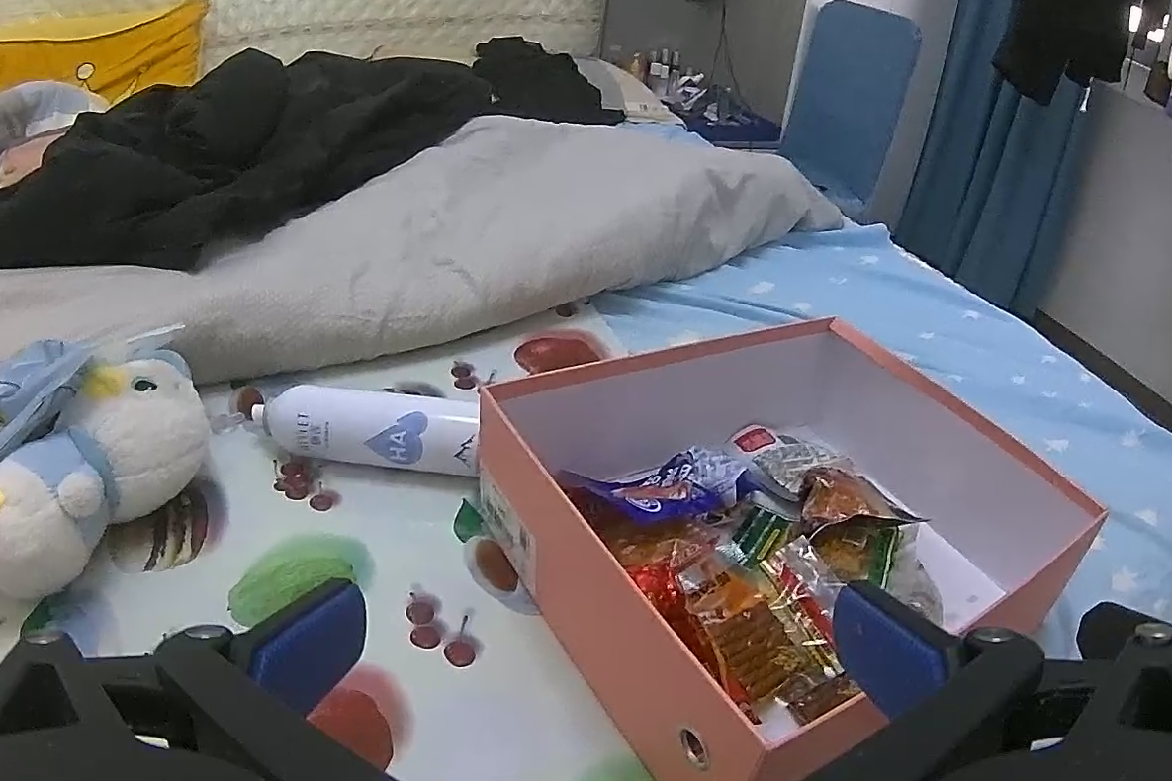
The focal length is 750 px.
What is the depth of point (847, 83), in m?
1.809
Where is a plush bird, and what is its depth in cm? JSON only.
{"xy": [87, 477], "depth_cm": 42.7}
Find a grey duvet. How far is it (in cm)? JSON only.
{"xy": [365, 270], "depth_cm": 71.5}
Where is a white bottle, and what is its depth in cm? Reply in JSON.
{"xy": [376, 436], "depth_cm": 57.2}
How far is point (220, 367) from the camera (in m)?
0.639
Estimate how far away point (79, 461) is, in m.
0.435
